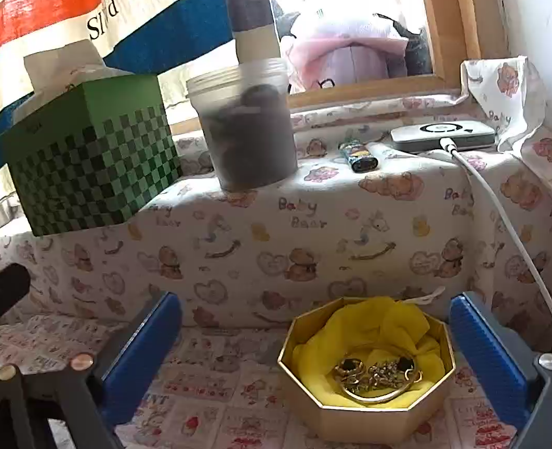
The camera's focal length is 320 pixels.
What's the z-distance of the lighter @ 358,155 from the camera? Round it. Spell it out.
twenty-six centimetres

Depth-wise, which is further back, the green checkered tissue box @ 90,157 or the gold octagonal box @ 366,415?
the green checkered tissue box

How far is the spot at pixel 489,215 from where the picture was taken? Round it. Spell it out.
twenty centimetres

